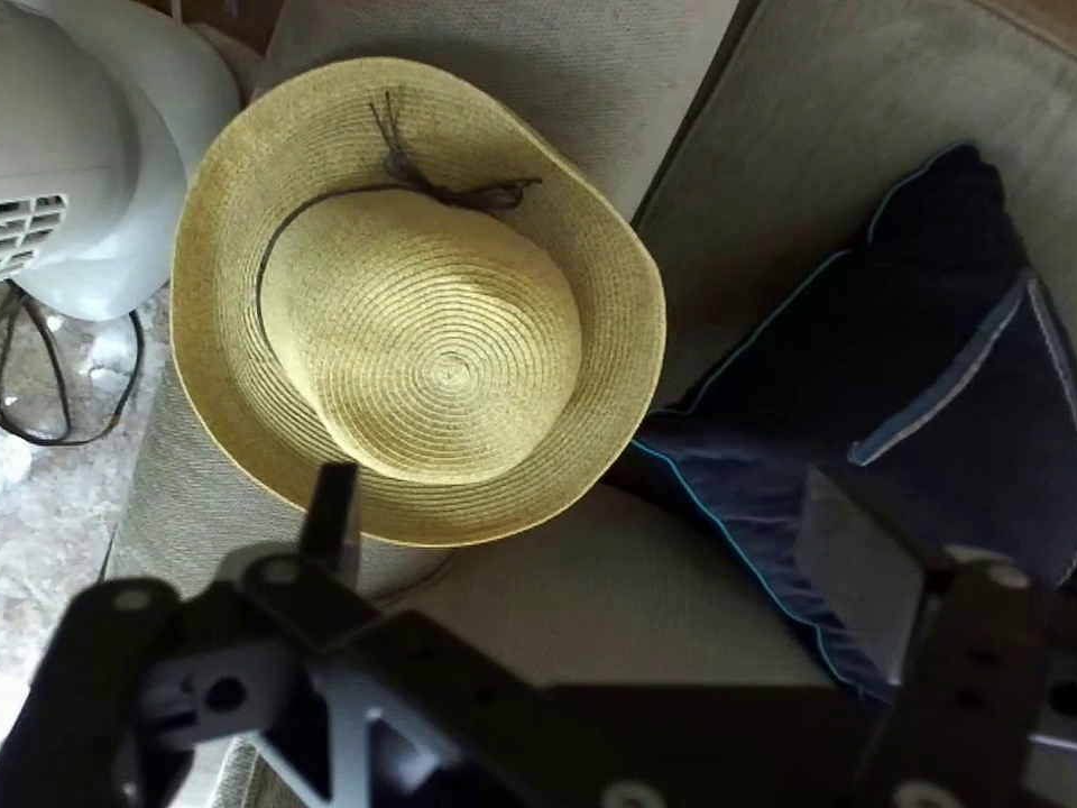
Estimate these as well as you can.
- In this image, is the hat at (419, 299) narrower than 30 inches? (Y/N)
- Y.
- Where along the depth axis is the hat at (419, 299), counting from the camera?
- Somewhere near 17.2 inches.
